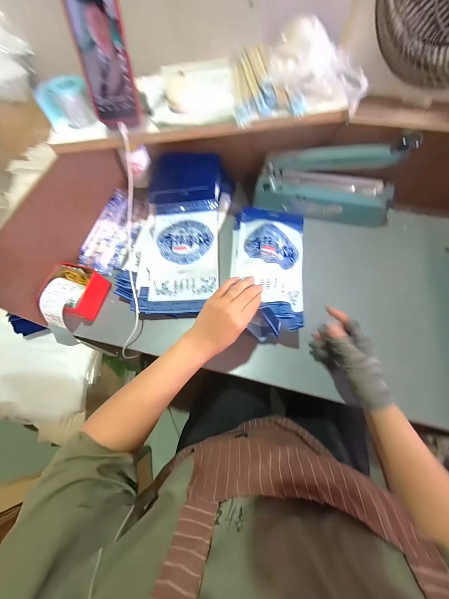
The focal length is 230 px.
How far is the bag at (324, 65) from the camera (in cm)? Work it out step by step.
Endpoints: (281, 32), (351, 116)
Actual span ≈ 19.3 cm
Span in the image = √((351 − 281)² + (116 − 32)²) = 109 px
Depth = focal length × actual span / span in the image = 230 × 19.3 / 109 = 40.7 cm
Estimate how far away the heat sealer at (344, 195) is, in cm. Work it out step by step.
Endpoints: (261, 170), (417, 148)
Actual span ≈ 34.9 cm
Span in the image = √((417 − 261)² + (170 − 148)²) = 158 px
Depth = focal length × actual span / span in the image = 230 × 34.9 / 158 = 50.8 cm
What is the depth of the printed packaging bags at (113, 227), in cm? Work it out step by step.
Endpoints: (135, 199), (97, 271)
Actual span ≈ 20.3 cm
Span in the image = √((135 − 97)² + (271 − 199)²) = 81 px
Depth = focal length × actual span / span in the image = 230 × 20.3 / 81 = 57.6 cm
